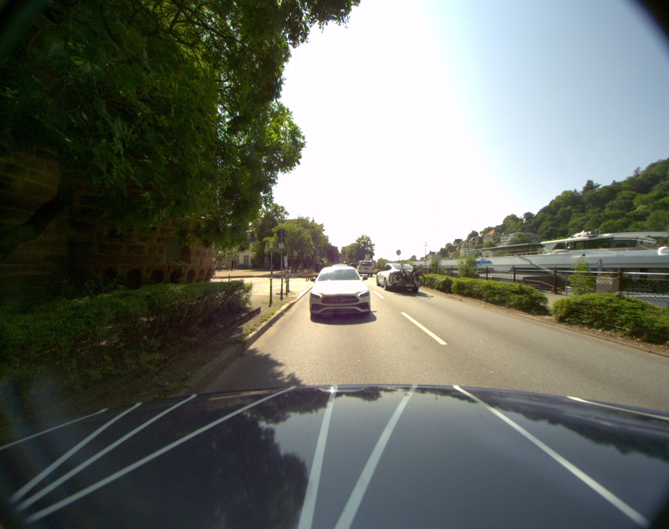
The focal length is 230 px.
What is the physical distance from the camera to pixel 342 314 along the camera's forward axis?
6.43 meters

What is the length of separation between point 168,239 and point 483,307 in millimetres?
13249

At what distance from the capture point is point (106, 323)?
252 centimetres

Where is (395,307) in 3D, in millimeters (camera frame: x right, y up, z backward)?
(2219, -1510, -8793)

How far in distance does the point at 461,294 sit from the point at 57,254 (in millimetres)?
15858

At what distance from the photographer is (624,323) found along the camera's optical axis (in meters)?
4.83

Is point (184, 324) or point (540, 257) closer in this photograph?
point (184, 324)

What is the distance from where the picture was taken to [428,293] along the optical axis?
45.1 ft

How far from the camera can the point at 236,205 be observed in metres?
4.57

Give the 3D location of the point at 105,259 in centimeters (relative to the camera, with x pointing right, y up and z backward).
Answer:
(-839, 26, -854)

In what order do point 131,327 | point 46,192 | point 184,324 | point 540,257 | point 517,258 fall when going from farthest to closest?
point 517,258, point 540,257, point 184,324, point 131,327, point 46,192

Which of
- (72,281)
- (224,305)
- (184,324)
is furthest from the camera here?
(72,281)

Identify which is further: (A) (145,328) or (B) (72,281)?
(B) (72,281)

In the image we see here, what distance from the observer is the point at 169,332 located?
140 inches

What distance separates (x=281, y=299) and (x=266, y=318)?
3176 mm

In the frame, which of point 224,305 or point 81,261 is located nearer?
point 224,305

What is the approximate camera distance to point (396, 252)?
23920 mm

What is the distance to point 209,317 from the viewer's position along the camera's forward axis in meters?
4.55

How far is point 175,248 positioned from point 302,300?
6.21m

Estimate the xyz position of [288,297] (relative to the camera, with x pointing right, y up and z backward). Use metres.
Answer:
(-2.27, -1.46, -11.39)

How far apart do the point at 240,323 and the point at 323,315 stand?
2.13m

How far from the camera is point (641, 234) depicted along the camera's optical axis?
1778 cm

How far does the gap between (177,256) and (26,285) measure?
4.30m
